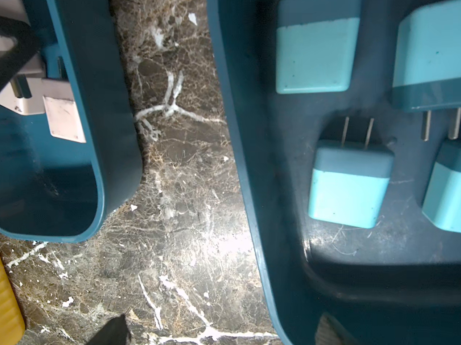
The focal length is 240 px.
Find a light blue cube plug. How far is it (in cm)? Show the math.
Pixel: (319, 17)
Edge pixels: (276, 39), (356, 40)
Size in pixels = √((356 − 276)² + (40 − 39)²) = 80 px
Physical size ≈ 4.1 cm
Depth = focal length × physical size ÷ size in pixels = 240 × 4.1 ÷ 80 = 12.3 cm
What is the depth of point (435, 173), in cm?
14.8
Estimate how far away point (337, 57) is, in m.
0.131
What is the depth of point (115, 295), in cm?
30.1
